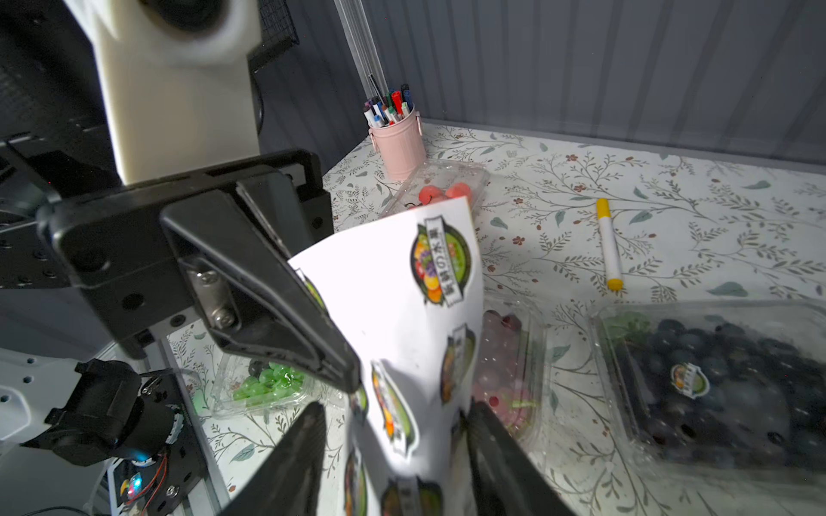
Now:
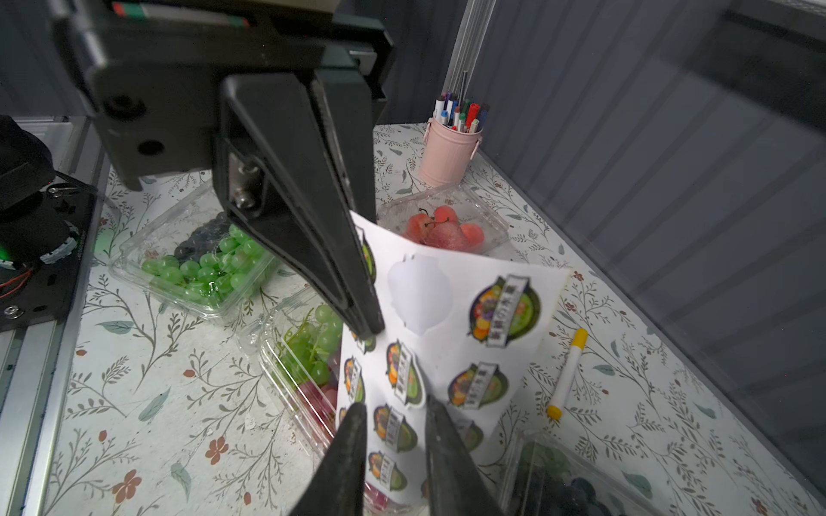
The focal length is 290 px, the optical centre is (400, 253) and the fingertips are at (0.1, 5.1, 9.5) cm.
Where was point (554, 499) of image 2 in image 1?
[650, 352]
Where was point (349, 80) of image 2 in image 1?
[270, 177]
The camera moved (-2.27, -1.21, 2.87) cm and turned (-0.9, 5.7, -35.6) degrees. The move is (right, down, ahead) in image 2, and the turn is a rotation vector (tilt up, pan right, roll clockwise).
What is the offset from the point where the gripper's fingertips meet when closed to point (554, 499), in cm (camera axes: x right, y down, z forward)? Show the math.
Same point in image 1: (650, 352)
Lens distortion: small, but non-square pixels can throw off triangulation
Estimated depth ≈ 23.4 cm
Right of the camera ≈ 12.5 cm
Down from the camera ≈ 18.6 cm
From the fingertips = (right, down, depth) - fingertips = (12.5, 18.6, 23.4) - (0.1, 5.1, 9.5) = (12.4, 13.5, 13.9) cm
Is that point where the fingertips would close? no
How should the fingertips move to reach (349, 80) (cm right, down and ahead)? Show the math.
Same point in image 1: (270, 177)
Lens distortion: small, but non-square pixels can throw off triangulation
Estimated depth ≈ 9.1 cm
Right of the camera ≈ -1.6 cm
Down from the camera ≈ -5.1 cm
From the fingertips = (right, down, depth) - fingertips = (-1.6, -5.1, 9.1) - (0.1, 5.1, 9.5) = (-1.7, -10.2, -0.4) cm
Is that point where the fingertips would close? no
